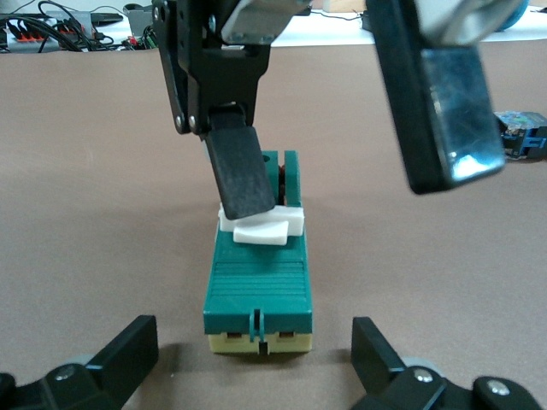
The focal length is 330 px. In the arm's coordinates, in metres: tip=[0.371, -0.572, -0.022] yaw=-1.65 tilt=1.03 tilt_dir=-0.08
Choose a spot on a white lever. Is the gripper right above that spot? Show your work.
White lever: at (262, 225)
Where the gripper would land: (255, 333)
Error right in the image ~ 0.005 m
Error up in the image ~ 0.019 m
Image right, in the arm's axes = (cos(yaw), sin(yaw)) = (cos(-1.65), sin(-1.65)) = (-0.079, -0.997)
Image up, in the arm's axes = (-sin(yaw), cos(yaw)) = (0.997, -0.079)
Move = error right * image right + error up * image up = 0.005 * (-0.079, -0.997) + 0.019 * (0.997, -0.079) = (0.019, -0.006) m
New position = tip + move = (0.371, -0.572) + (0.019, -0.006) = (0.390, -0.578) m
Length of the move = sqrt(0.019**2 + (-0.006)**2) = 0.01992 m
Lined up (within 0.02 m)? 0.01992 < 0.02, so yes
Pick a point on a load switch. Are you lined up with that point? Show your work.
Load switch: at (258, 283)
Where the gripper would land: (255, 333)
Error right in the image ~ 0.003 m
Error up in the image ~ -0.003 m
Image right, in the arm's axes = (cos(yaw), sin(yaw)) = (cos(-1.65), sin(-1.65)) = (-0.079, -0.997)
Image up, in the arm's axes = (-sin(yaw), cos(yaw)) = (0.997, -0.079)
Move = error right * image right + error up * image up = 0.003 * (-0.079, -0.997) + (-0.003) * (0.997, -0.079) = (-0.003, -0.003) m
New position = tip + move = (0.371, -0.572) + (-0.003, -0.003) = (0.368, -0.575) m
Length of the move = sqrt((-0.003)**2 + (-0.003)**2) = 0.004 m
Lined up (within 0.02 m)? 0.004 < 0.02, so yes
